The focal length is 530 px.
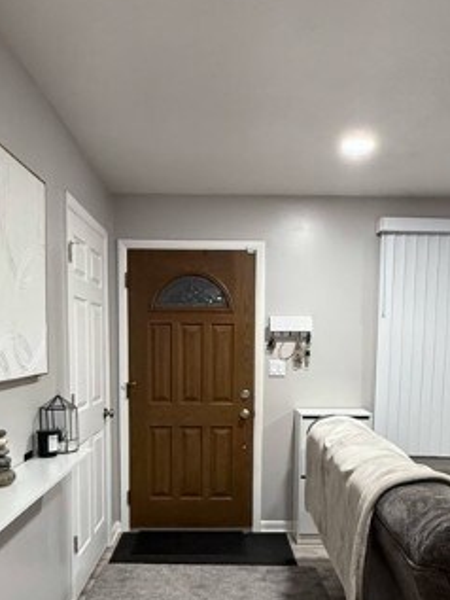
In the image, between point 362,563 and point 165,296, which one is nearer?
point 362,563

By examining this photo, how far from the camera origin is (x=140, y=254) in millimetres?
3903

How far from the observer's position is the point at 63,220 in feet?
8.67

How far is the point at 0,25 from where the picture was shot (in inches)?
78.5

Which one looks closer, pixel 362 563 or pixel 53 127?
pixel 362 563

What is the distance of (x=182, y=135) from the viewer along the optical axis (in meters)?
2.91

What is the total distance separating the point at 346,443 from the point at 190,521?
6.57ft

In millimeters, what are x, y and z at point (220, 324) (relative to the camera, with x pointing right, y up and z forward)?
(-34, -232, 3865)

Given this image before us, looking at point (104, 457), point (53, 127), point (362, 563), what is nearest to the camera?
point (362, 563)

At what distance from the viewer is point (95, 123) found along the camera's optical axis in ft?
9.09

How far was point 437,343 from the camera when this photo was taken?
386cm

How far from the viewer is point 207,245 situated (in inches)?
154

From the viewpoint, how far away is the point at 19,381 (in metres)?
1.97

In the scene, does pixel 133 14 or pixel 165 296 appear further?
pixel 165 296

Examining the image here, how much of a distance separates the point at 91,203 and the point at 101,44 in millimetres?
1274

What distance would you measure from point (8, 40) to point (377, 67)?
52.2 inches

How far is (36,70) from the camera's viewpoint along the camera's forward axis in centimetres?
229

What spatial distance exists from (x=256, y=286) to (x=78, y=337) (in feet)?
4.81

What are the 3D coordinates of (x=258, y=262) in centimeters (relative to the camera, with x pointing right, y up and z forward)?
(23, 20, 391)

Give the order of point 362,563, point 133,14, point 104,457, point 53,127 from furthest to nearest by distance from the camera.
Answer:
point 104,457 > point 53,127 > point 133,14 > point 362,563

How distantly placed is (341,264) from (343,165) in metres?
0.82

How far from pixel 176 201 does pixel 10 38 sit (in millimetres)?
1948

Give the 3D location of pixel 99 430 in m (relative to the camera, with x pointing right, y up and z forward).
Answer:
(-0.80, -0.86, 3.27)
